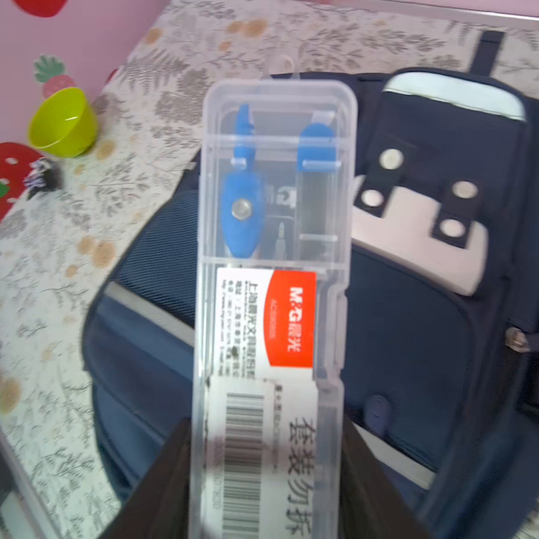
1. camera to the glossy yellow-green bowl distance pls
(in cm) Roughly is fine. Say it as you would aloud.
Fifty-one centimetres.
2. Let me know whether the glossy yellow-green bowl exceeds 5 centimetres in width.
Yes.
